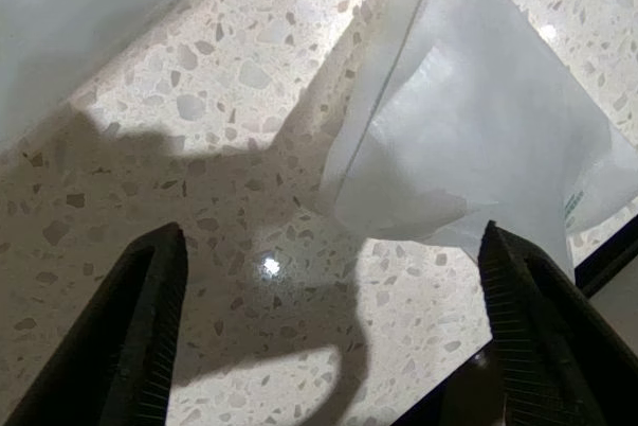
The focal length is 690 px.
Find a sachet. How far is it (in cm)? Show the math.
Position in the image: (478, 139)
Edges: (342, 227), (553, 51)
Span in the image = √((553 − 342)² + (227 − 51)²) = 275 px
Real span ≈ 6.5 cm
Depth = focal length × real span / span in the image = 690 × 6.5 / 275 = 16.3 cm
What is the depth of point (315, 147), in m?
0.155
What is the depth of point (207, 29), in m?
0.135
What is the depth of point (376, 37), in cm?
14.8
